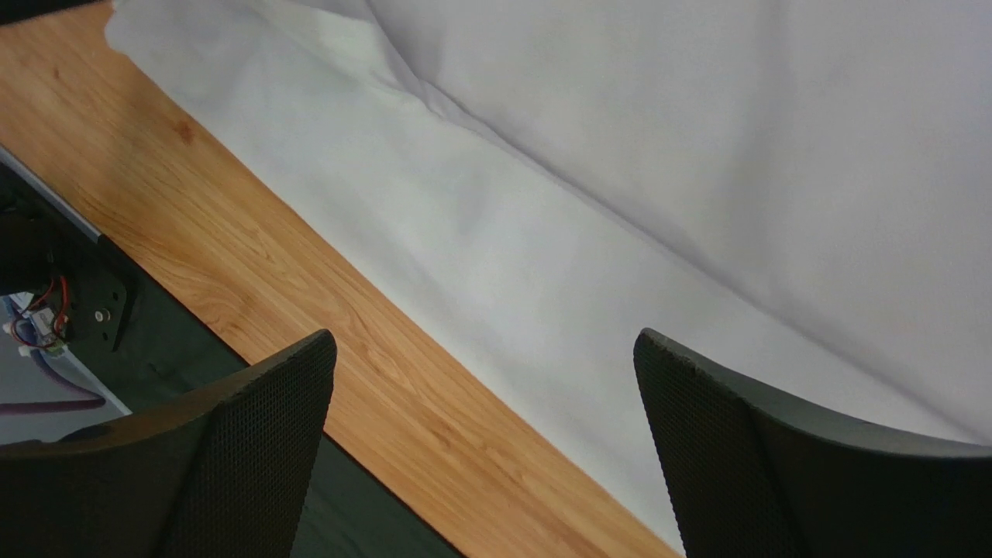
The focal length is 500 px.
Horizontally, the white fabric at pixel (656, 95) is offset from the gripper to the right.
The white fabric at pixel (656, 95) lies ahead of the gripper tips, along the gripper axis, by eleven centimetres.
